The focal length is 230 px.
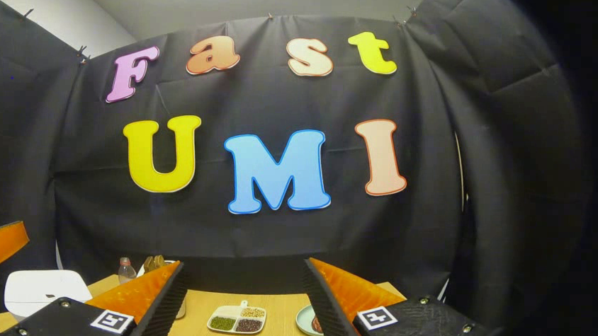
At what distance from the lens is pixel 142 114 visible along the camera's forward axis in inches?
28.98

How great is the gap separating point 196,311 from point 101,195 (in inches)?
25.54

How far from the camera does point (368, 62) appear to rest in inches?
34.21

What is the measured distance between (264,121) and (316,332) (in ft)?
2.49

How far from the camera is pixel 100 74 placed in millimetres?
727

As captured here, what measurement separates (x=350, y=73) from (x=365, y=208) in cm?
58.8

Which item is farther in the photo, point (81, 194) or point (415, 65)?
point (415, 65)

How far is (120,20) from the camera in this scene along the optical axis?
133.4cm

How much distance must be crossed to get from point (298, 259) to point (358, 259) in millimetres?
213

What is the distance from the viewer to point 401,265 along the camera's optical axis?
0.72 m

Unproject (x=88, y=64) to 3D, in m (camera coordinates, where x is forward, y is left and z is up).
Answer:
(0.726, 1.112, 0.690)

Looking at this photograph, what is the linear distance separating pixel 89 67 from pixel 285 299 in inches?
62.30

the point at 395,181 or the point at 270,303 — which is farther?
the point at 395,181

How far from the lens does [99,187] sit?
0.67m

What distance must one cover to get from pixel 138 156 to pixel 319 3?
1.82 meters

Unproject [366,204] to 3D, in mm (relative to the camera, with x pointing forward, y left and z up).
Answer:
(752, -237, -136)

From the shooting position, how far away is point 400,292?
698 millimetres

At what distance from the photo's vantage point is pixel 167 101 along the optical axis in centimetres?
76.0

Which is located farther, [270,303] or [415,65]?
[415,65]

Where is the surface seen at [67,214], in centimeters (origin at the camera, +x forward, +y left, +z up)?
(61.7, 104.1, -26.1)

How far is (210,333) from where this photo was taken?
16.23 inches
